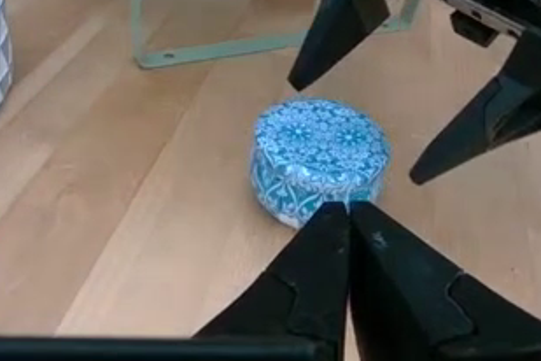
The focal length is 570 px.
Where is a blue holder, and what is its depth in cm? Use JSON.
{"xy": [321, 162], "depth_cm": 24.5}
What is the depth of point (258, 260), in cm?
24.4
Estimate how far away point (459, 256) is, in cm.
26.4
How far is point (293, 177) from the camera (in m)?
0.241
